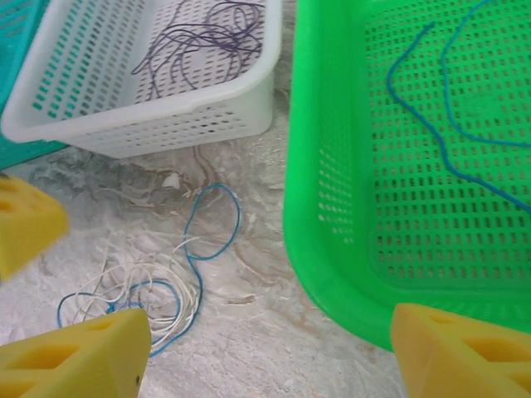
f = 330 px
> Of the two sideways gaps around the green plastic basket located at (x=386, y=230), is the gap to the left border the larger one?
Yes
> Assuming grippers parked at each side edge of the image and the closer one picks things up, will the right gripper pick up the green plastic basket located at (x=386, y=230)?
Yes
